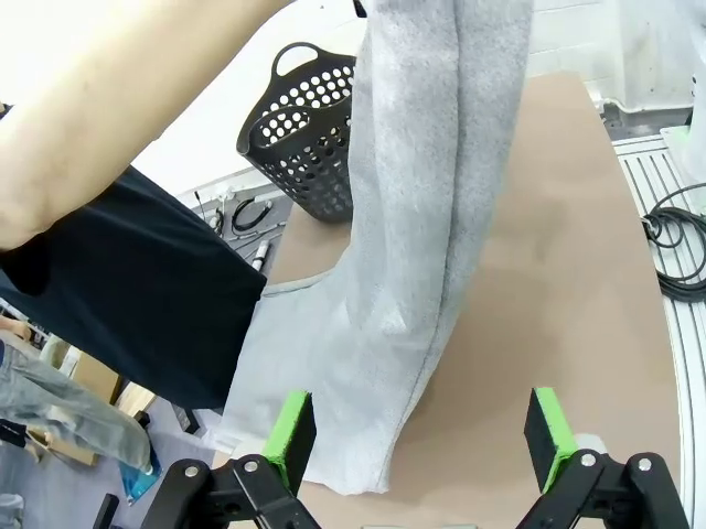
The basket at (303, 132): less than 30 inches from camera? Reply YES or NO. YES
The point at (546, 504): less than 5 inches from camera? Reply YES or NO. YES
The point at (303, 100): less than 49 inches from camera? Reply YES or NO. YES
The point at (408, 500): less than 20 inches from camera? Reply YES or NO. YES
